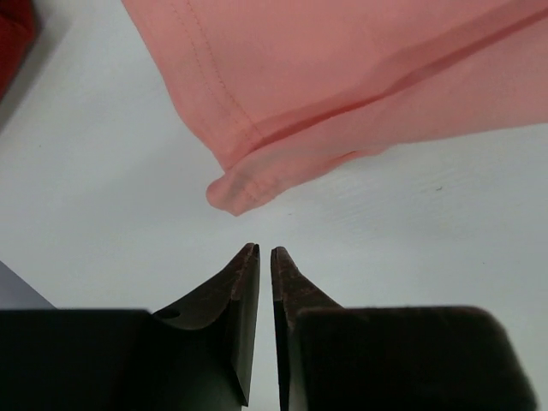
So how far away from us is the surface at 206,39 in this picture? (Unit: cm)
14.5 cm.
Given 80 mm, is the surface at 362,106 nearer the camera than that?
No.
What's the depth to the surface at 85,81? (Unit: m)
0.175 m.
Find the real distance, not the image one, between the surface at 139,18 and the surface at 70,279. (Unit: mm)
239 mm.
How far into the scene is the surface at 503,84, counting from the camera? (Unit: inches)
4.4 in.
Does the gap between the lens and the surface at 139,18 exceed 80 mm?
Yes.
